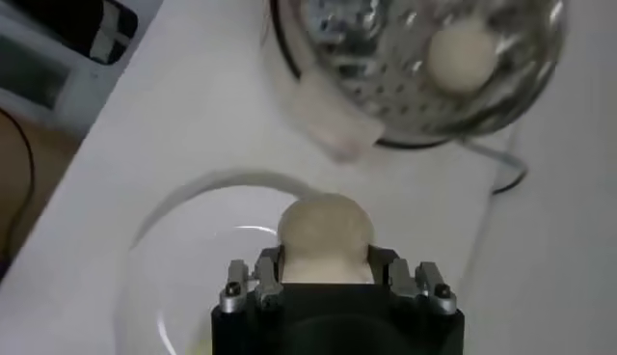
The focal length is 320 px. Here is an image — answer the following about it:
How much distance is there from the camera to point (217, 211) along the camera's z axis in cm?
40.7

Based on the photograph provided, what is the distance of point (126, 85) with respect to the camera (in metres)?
0.402

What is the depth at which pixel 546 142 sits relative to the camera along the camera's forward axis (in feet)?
1.768

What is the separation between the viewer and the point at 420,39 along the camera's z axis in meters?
0.350

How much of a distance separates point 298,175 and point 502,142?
1.237 ft

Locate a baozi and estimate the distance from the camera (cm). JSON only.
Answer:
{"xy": [463, 54], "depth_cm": 31.7}

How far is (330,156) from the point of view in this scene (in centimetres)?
47.2

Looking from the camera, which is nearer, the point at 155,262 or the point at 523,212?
the point at 155,262

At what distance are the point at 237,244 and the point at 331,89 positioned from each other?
0.256 metres

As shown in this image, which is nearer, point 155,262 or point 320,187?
point 155,262

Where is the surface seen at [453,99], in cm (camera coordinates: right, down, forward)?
(16.0, -8.9, 35.6)

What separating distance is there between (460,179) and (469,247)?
0.381 feet

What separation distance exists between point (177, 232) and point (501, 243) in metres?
0.517

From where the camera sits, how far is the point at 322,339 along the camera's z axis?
4.86 inches

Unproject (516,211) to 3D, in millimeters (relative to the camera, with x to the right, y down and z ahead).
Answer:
(354, 57, 543)

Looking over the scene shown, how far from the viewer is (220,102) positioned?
1.416ft

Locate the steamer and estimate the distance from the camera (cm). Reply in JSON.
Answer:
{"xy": [386, 68], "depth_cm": 33.9}

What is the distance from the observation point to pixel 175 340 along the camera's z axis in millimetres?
403
